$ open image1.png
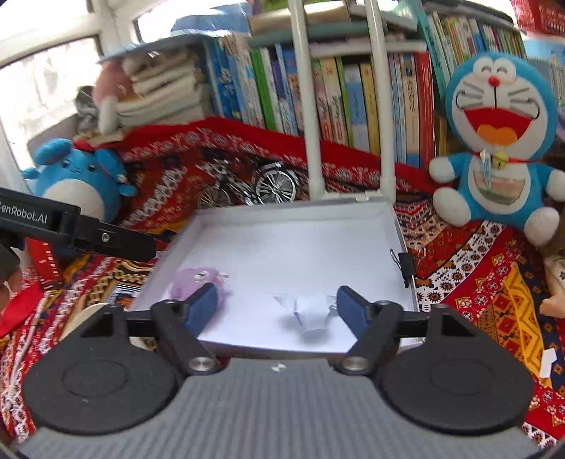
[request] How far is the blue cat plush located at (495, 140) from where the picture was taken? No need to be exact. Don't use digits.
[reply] twenty-three centimetres
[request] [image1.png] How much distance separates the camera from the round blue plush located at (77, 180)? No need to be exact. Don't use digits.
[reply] thirty-nine centimetres
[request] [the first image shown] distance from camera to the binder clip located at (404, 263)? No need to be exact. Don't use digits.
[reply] twenty-five centimetres
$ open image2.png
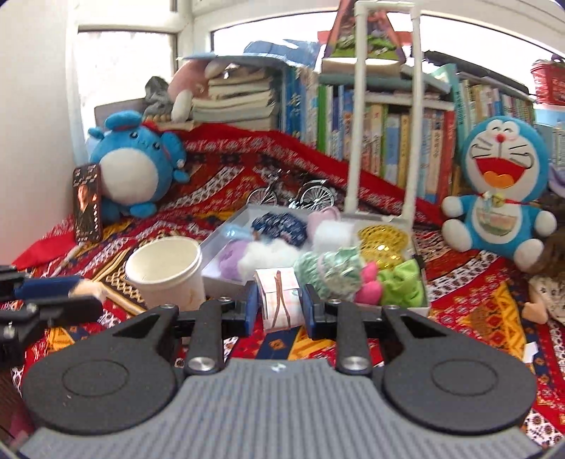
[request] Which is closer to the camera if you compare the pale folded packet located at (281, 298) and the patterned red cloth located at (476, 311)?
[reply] the pale folded packet
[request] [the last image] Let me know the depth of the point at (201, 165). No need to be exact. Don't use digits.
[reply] fifty-eight centimetres
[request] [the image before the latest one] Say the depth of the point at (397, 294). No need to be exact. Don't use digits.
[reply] twenty-four centimetres
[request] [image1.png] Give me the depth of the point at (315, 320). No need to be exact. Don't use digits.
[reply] twenty-four centimetres
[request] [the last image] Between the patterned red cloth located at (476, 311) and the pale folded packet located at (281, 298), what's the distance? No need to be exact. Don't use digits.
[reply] twenty-nine centimetres
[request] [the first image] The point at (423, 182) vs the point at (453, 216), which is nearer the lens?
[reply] the point at (453, 216)
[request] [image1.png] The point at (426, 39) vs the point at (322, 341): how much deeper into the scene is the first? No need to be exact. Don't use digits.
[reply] six centimetres
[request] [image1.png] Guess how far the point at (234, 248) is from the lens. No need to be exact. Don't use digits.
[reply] thirty-seven centimetres
